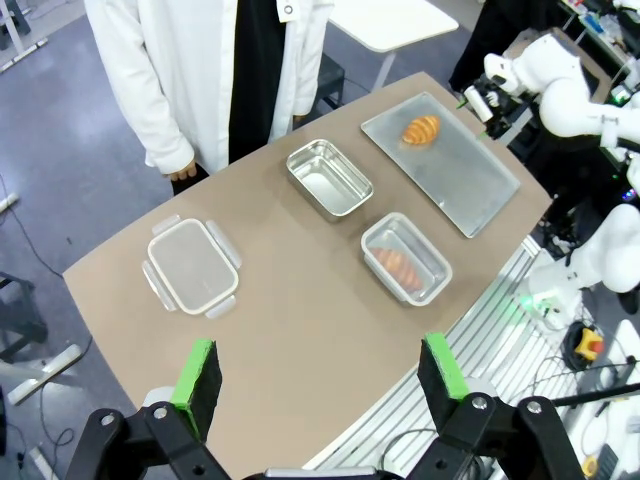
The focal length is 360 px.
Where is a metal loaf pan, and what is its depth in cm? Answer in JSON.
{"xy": [323, 174], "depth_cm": 84.0}
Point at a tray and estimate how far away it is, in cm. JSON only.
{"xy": [456, 170], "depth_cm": 92.8}
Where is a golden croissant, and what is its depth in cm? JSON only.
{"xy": [423, 130], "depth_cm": 91.1}
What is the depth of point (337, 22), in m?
1.136
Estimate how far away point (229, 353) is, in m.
0.643
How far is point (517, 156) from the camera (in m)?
2.290
